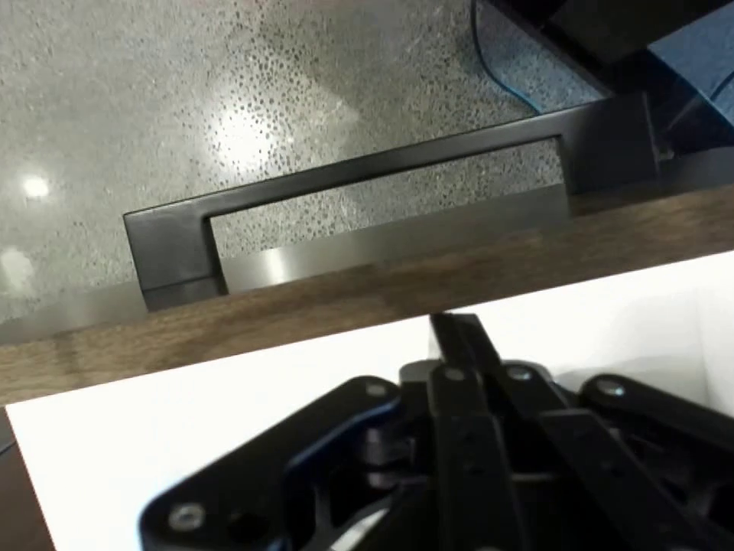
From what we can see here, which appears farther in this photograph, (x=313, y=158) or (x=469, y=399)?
(x=313, y=158)

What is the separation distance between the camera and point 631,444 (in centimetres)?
11.4

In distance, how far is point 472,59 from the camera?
92.3cm

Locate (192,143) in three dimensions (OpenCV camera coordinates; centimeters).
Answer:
(-30.7, -23.2, 98.1)

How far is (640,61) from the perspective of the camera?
2.642 ft

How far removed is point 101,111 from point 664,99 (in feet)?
3.008

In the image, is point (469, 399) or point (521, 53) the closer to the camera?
point (469, 399)

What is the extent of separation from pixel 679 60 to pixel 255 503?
0.958 meters

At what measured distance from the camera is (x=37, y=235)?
1036mm

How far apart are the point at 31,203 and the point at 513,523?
1.159m

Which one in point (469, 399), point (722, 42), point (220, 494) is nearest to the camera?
point (220, 494)

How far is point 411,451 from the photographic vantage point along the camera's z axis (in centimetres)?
12.5

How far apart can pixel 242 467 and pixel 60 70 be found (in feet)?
3.613

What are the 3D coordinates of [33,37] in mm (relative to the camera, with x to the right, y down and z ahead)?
(-585, -417, 975)

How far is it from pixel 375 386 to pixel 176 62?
98.5 centimetres

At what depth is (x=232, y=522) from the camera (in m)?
0.084

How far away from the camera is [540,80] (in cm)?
92.2

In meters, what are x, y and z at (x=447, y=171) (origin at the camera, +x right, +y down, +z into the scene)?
(0.136, -0.176, 0.955)

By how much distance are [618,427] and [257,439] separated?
0.072 metres

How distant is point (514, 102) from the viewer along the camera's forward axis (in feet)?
3.050

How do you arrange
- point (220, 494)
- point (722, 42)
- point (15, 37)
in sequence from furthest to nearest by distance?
1. point (15, 37)
2. point (722, 42)
3. point (220, 494)

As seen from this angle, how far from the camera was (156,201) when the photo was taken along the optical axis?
100.5 cm

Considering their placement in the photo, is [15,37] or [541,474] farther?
[15,37]
